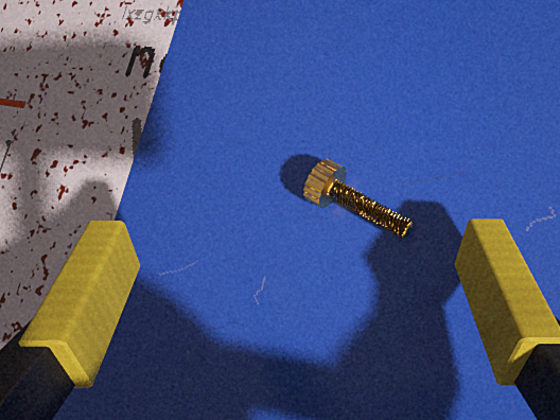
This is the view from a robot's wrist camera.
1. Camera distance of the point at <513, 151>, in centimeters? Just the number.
11.8
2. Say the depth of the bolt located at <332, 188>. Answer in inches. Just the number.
5.0
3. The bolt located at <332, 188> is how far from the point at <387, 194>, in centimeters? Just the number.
1.8
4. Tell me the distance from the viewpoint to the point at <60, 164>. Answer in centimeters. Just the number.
18.8
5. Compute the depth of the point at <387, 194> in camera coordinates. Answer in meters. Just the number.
0.130
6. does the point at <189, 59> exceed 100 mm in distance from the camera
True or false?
true
